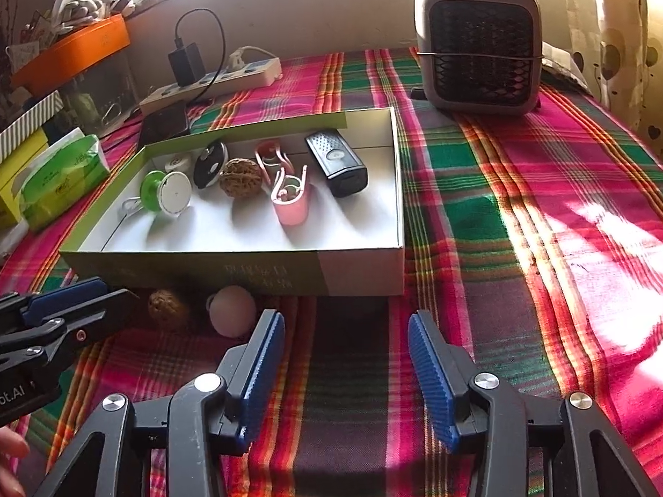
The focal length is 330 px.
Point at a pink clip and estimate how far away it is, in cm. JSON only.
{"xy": [290, 198], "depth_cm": 21.9}
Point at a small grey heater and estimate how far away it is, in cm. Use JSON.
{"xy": [478, 28], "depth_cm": 22.9}
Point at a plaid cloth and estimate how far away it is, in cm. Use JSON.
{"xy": [559, 254], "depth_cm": 16.5}
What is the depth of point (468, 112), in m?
0.292
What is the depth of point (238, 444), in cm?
6.2
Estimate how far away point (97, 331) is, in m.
0.111
